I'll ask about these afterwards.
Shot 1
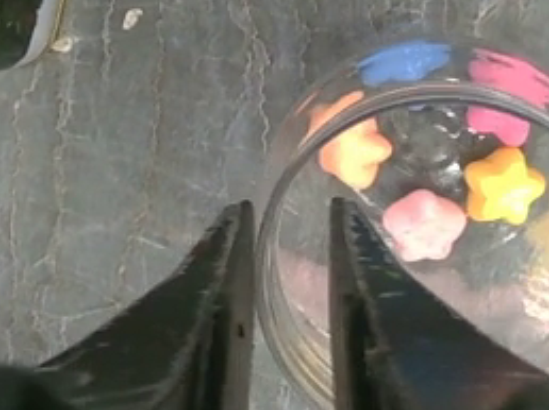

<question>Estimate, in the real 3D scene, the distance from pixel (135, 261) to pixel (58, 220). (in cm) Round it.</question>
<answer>3 cm.</answer>
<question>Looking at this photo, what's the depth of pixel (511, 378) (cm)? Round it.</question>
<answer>8 cm.</answer>
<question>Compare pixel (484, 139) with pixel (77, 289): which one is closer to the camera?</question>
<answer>Pixel (484, 139).</answer>
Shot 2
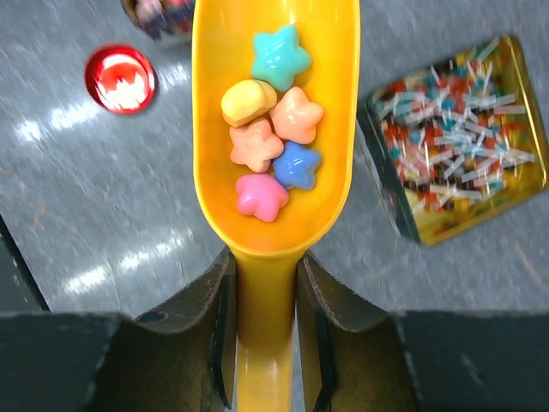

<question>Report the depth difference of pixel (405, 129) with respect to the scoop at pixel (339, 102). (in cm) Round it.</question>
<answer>24 cm.</answer>
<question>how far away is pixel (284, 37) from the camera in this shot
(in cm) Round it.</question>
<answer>12 cm.</answer>
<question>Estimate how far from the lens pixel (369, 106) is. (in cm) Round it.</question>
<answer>33 cm.</answer>
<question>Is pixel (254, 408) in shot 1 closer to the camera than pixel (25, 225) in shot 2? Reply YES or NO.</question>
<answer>YES.</answer>
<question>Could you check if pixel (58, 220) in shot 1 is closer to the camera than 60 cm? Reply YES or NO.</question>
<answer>YES.</answer>
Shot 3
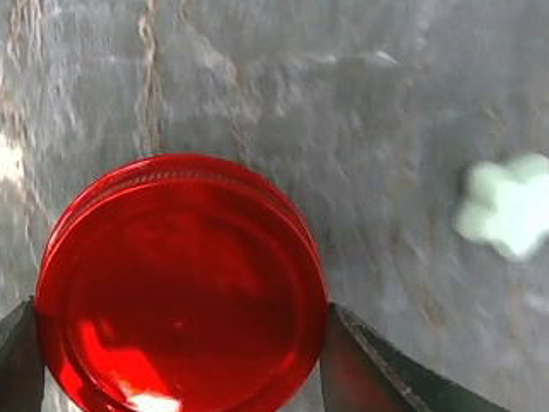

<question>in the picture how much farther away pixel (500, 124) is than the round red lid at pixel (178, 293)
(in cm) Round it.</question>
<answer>2 cm.</answer>
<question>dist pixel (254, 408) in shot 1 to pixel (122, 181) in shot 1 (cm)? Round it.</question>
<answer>9 cm.</answer>
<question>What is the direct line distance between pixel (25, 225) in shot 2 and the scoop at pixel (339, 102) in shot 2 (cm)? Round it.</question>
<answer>35 cm.</answer>
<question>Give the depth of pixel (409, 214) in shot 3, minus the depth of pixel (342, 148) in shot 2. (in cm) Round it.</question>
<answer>4 cm.</answer>
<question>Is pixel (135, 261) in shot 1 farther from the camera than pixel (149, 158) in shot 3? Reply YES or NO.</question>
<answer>YES.</answer>
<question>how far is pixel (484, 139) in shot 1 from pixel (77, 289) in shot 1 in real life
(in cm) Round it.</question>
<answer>15 cm.</answer>
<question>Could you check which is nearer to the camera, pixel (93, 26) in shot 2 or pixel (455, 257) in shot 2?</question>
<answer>Pixel (93, 26) in shot 2.</answer>
